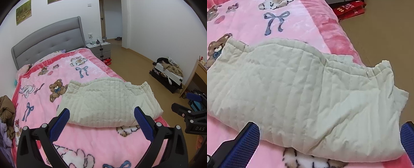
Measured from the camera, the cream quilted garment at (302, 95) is 13.8in away.
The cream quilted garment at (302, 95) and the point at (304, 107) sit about 1.0in from each other.
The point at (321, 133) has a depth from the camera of 13.0in.
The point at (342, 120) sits 13.6in from the camera.
